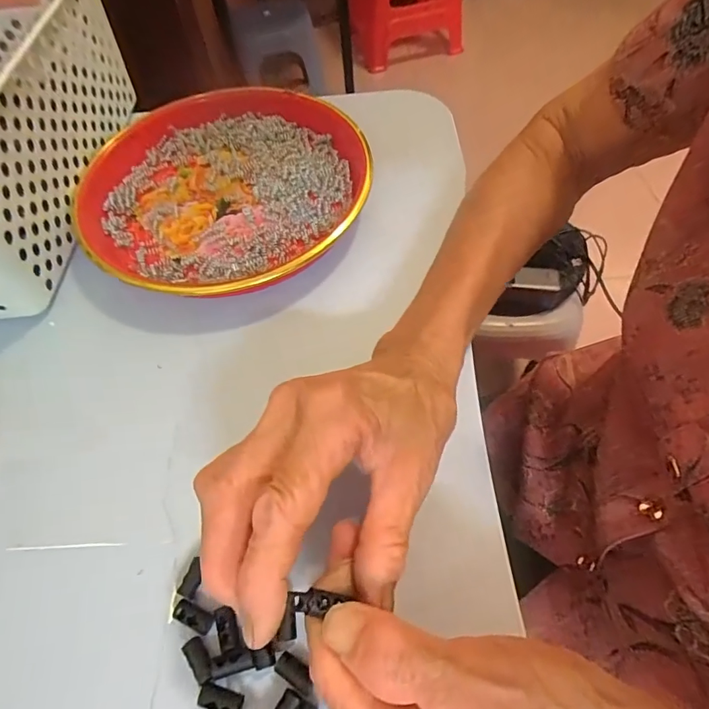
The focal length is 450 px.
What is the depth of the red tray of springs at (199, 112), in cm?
35.0
